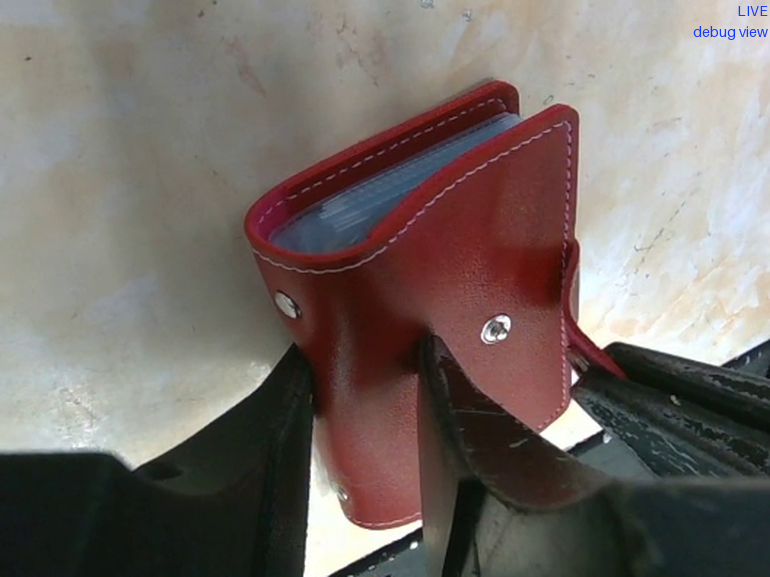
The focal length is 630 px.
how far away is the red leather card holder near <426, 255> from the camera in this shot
about 4.9 inches

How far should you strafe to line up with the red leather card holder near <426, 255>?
0.4 inches to the right

